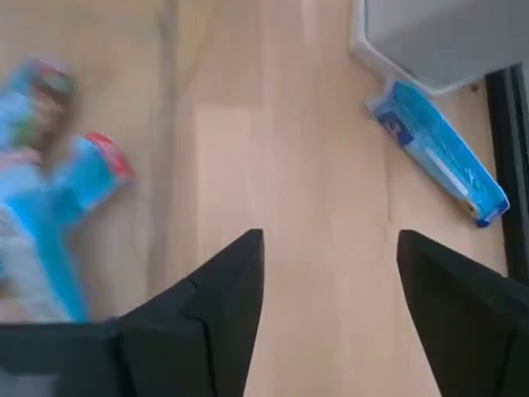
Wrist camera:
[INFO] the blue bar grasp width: 3.4 cm
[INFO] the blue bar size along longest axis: 12.9 cm
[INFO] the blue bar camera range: 26.6 cm
